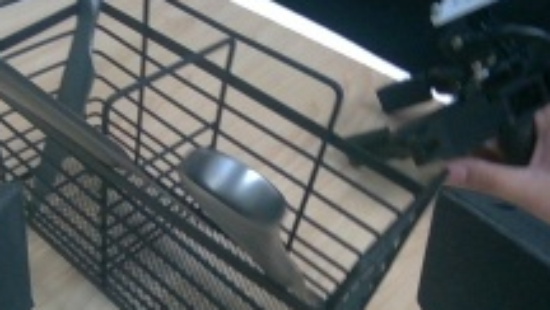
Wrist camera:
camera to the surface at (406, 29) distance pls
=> 136.0 centimeters.
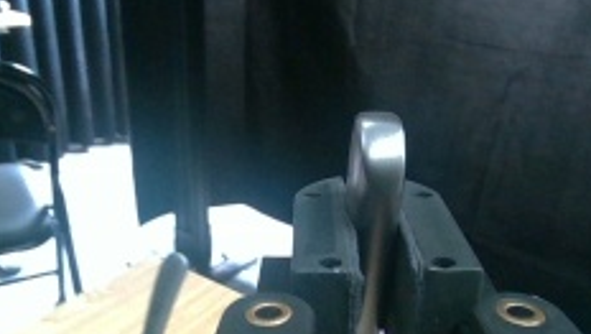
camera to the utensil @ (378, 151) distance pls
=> 8.8 centimeters.
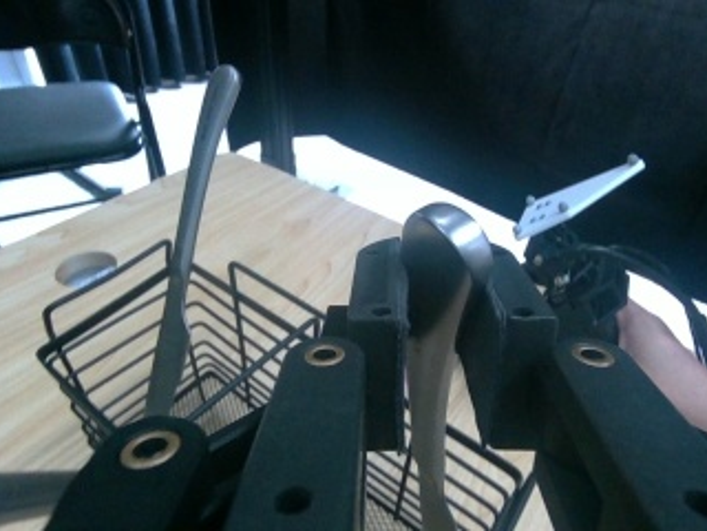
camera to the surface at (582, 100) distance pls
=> 104.9 centimeters.
